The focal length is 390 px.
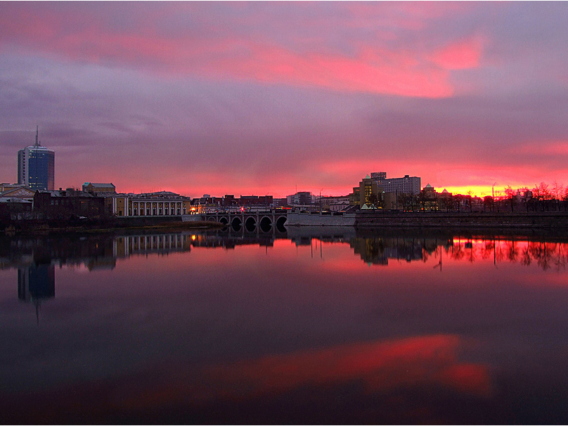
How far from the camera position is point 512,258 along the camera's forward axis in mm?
25289

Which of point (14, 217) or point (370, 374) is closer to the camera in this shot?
point (370, 374)

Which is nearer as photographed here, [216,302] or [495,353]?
[495,353]

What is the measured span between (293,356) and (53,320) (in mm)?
7935

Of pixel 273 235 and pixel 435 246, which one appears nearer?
pixel 435 246

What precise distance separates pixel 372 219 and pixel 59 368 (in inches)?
2681

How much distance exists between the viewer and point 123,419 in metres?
6.40

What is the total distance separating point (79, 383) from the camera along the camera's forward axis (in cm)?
764

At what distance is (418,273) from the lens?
19.9 m

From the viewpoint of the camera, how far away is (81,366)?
8428 mm

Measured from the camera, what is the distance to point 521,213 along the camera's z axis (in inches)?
2085

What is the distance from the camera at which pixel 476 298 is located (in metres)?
14.4

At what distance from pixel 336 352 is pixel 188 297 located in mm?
7829

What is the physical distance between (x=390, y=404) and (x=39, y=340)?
8.82m

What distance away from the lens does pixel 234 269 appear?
76.1 ft

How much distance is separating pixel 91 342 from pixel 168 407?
14.3ft

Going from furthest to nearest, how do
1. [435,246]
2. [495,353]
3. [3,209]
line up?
[3,209]
[435,246]
[495,353]

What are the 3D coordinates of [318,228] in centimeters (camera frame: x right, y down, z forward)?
(640, 294, 7219)

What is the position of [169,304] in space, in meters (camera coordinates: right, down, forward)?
(-4.08, 3.26, 13.98)

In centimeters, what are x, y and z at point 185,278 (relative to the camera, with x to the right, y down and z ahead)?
(-495, 330, 1975)

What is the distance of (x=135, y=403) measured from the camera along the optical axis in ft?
22.6

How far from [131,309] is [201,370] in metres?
6.20

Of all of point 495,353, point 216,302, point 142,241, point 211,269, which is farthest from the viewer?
point 142,241
